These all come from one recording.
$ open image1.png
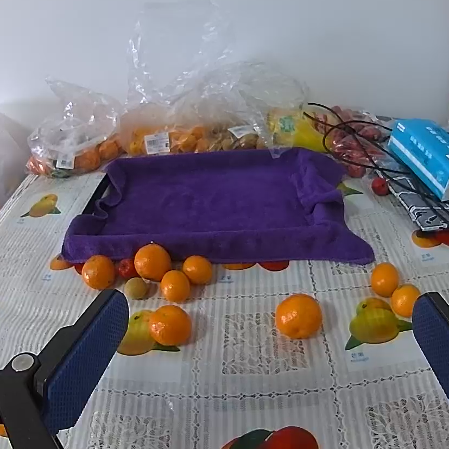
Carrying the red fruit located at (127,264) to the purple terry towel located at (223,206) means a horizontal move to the right in the frame.
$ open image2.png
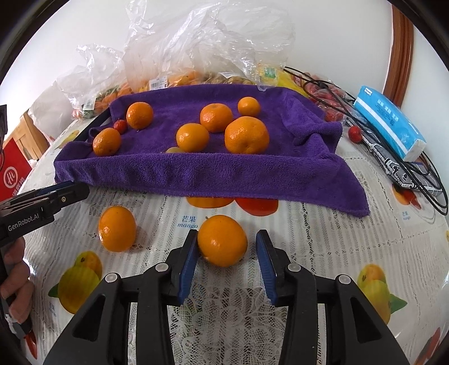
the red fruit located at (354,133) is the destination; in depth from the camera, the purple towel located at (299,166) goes farther
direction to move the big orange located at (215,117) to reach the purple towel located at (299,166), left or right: right
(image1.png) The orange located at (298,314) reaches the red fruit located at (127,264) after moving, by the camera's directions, 0.196 metres left, 0.028 metres up and 0.071 metres forward.
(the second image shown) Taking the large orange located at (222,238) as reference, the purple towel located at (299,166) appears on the right side in the photo.
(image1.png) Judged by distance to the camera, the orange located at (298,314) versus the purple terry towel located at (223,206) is closer.
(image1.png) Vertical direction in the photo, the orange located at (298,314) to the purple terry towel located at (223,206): up.
